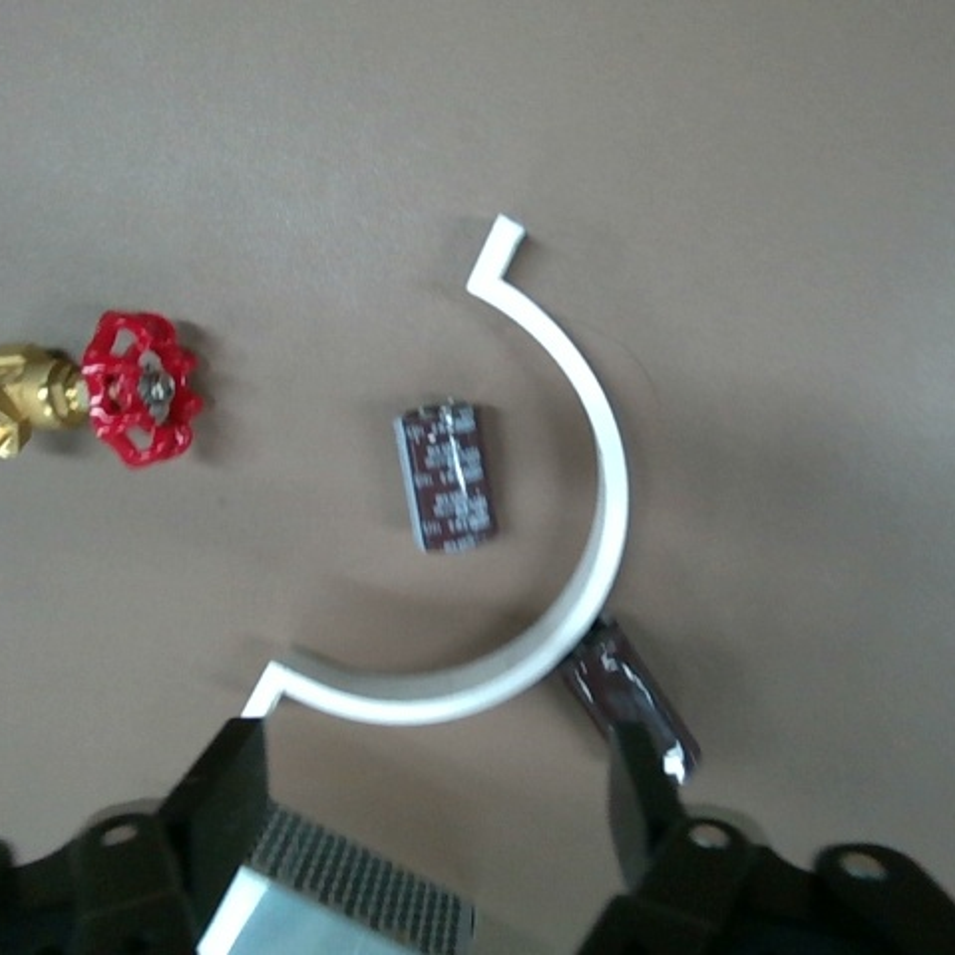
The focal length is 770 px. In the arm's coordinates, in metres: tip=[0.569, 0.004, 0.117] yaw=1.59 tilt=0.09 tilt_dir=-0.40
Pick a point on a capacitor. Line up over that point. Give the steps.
Capacitor: pixel (440, 436)
Going straight down, the gripper lands at: (469, 593)
Gap right in the picture ≈ -0.007 m
Gap up in the picture ≈ 0.062 m
Picture right, in the arm's axes = (cos(yaw), sin(yaw)) = (cos(1.59), sin(1.59)) = (-0.019, 1.000)
Picture up, in the arm's axes = (-sin(yaw), cos(yaw)) = (-1.000, -0.019)
Move = gap right × picture right + gap up × picture up = -0.007 × (-0.019, 1.000) + 0.062 × (-1.000, -0.019) = (-0.062, -0.008) m
Goal = tip + move = (0.569, 0.004) + (-0.062, -0.008) = (0.507, -0.004) m
Length of the move = √((-0.062)² + (-0.008)²) = 0.063 m
Already lined up (within 0.02 m)? 0.063 ≥ 0.02, so no
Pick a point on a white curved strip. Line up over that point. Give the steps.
White curved strip: pixel (470, 687)
Going straight down, the gripper lands at: (469, 593)
Gap right in the picture ≈ 0.001 m
Gap up in the picture ≈ -0.028 m
Picture right, in the arm's axes = (cos(yaw), sin(yaw)) = (cos(1.59), sin(1.59)) = (-0.019, 1.000)
Picture up, in the arm's axes = (-sin(yaw), cos(yaw)) = (-1.000, -0.019)
Move = gap right × picture right + gap up × picture up = 0.001 × (-0.019, 1.000) + (-0.028) × (-1.000, -0.019) = (0.028, 0.002) m
Goal = tip + move = (0.569, 0.004) + (0.028, 0.002) = (0.597, 0.006) m
Length of the move = √(0.028² + 0.002²) = 0.028 m
Already lined up (within 0.02 m)? 0.028 ≥ 0.02, so no
